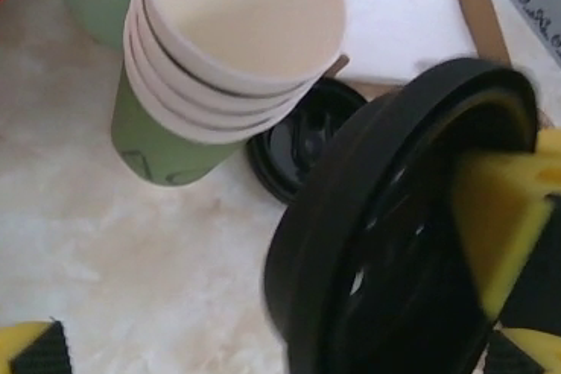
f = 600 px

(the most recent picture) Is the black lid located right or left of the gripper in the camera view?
Right
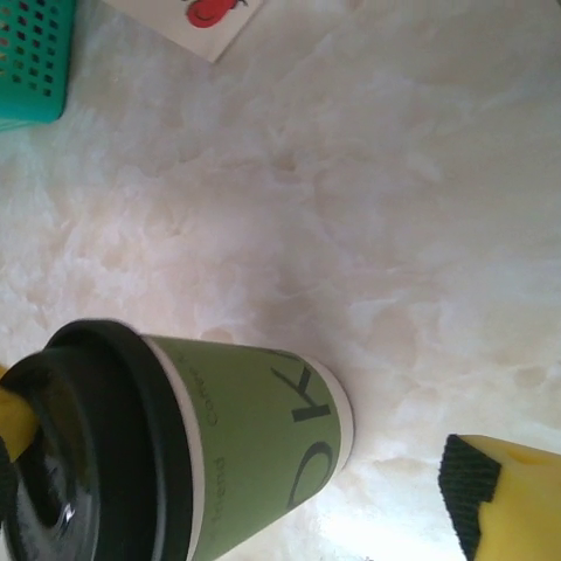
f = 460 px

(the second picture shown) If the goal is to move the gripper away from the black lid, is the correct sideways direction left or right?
Right
